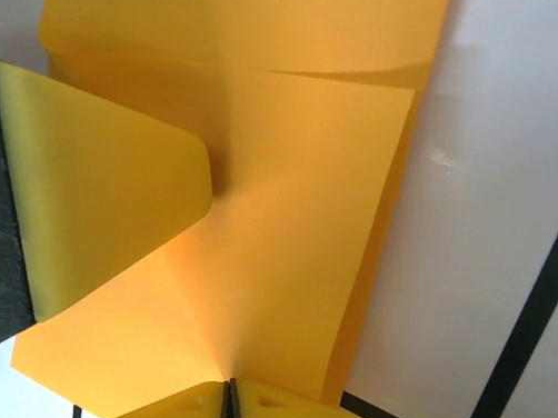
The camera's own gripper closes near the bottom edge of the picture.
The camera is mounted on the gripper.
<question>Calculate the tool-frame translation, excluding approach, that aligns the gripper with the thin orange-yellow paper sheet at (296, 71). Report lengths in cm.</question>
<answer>right by 1.2, up by 6.4</answer>
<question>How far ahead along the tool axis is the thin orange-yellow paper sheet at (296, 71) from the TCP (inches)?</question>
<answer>0.8</answer>
